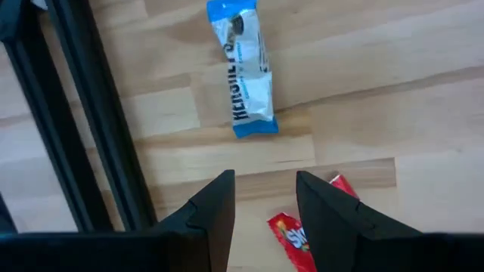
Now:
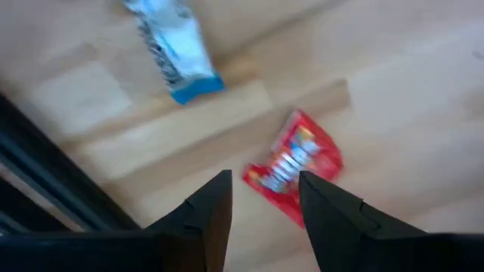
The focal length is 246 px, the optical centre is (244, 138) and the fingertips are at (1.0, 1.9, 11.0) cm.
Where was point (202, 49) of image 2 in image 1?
[269, 97]
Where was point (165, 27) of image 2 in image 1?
[247, 74]
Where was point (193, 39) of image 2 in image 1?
[265, 88]
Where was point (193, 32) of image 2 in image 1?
[266, 83]
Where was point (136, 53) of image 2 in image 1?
[220, 88]
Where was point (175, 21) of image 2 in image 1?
[256, 72]
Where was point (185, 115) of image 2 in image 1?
[237, 148]
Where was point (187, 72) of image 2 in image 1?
[252, 112]
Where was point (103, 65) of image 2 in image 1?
[191, 91]
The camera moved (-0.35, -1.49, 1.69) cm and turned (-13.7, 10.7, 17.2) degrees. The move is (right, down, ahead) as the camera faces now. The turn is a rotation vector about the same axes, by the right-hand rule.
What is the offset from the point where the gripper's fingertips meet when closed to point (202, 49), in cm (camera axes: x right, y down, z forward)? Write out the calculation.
Same point in image 1: (269, 97)
Lens distortion: small
With the camera's turn undone = (269, 97) rotated by (13.7, -10.7, -17.2) degrees = (200, 34)
Shift in y = 34 - 49 = -15 px
Pixels from centre = 34 - 138 = -104 px
Depth = (focal length · move down - pixels from centre · move ahead) / shift = (246 · (-1.49) - (-104) · 1.69) / (-15) = (-366.54 - (-175.76)) / (-15) = -190.78 / (-15) = 12.7 cm
Right of the camera = (x - centre x) · depth / focal length = (202 - 244) · 12.7 / 246 = -2.2 cm
Down from the camera = (y - centre y) · depth / focal length = (49 - 138) · 12.7 / 246 = -4.6 cm
From the fingertips = (right, down, depth) - fingertips = (-2.2, -4.6, 12.7) - (1.0, 1.9, 11.0) = (-3.2, -6.5, 1.7) cm
If I closed now, would that point be between the fingertips? no
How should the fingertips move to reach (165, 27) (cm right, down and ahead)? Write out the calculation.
Same point in image 1: (247, 74)
Lens distortion: small
With the camera's turn undone = (247, 74) rotated by (13.7, -10.7, -17.2) degrees = (168, 14)
Shift in y = 14 - 27 = -13 px
Pixels from centre = 14 - 138 = -124 px
Depth = (focal length · move down - pixels from centre · move ahead) / shift = (246 · (-1.49) - (-124) · 1.69) / (-13) = (-366.54 - (-209.56)) / (-13) = -156.98 / (-13) = 12.1 cm
Right of the camera = (x - centre x) · depth / focal length = (165 - 244) · 12.1 / 246 = -3.9 cm
Down from the camera = (y - centre y) · depth / focal length = (27 - 138) · 12.1 / 246 = -5.5 cm
From the fingertips = (right, down, depth) - fingertips = (-3.9, -5.5, 12.1) - (1.0, 1.9, 11.0) = (-4.9, -7.4, 1.1) cm
If I closed now, would that point be between the fingertips? no
